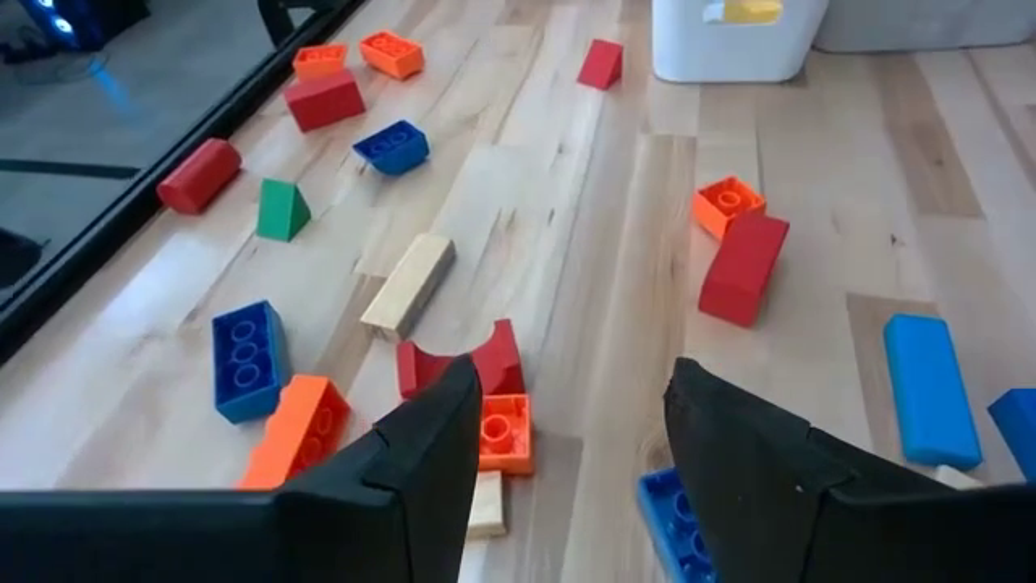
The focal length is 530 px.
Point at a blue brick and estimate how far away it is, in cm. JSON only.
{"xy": [394, 148], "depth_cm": 39.7}
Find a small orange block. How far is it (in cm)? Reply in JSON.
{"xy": [729, 200], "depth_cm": 32.8}
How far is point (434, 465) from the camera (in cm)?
7.0
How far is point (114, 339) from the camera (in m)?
0.326
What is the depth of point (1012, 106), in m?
0.391
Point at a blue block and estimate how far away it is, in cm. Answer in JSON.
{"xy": [933, 412], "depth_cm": 23.2}
